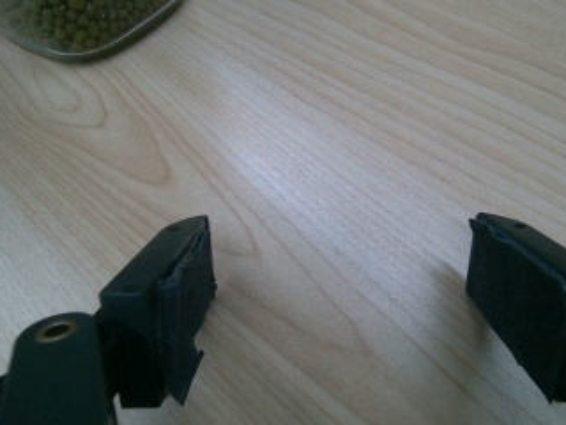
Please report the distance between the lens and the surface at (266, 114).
5.7 inches.
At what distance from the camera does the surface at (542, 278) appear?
2.5 inches.
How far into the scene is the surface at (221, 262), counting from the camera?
4.5 inches.
